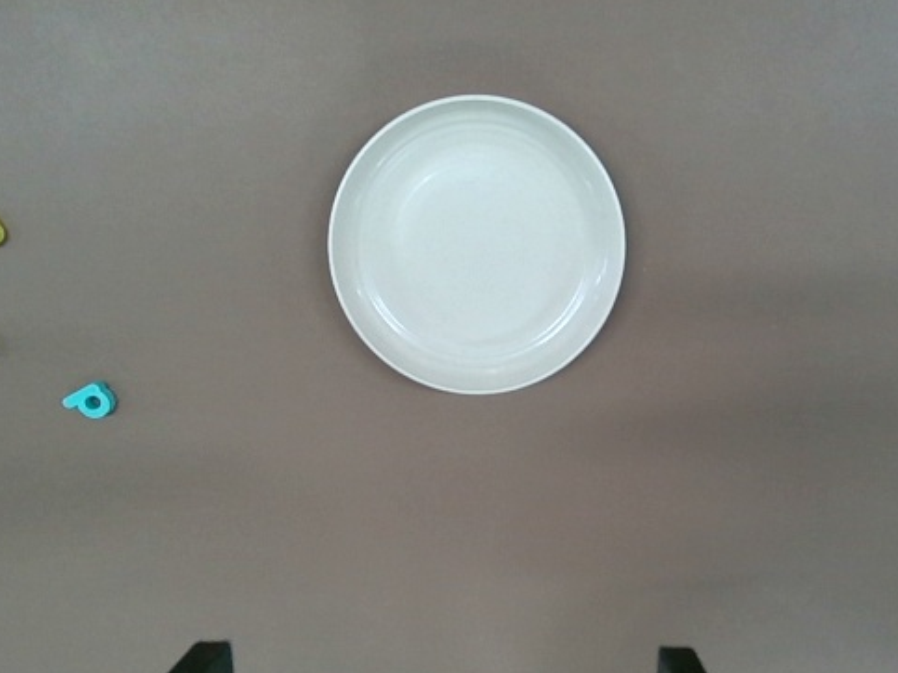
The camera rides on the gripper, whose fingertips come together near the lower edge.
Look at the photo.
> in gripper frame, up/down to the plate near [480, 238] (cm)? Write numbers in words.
Up: thirteen centimetres.
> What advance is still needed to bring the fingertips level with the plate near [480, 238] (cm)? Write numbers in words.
Thirty-five centimetres.
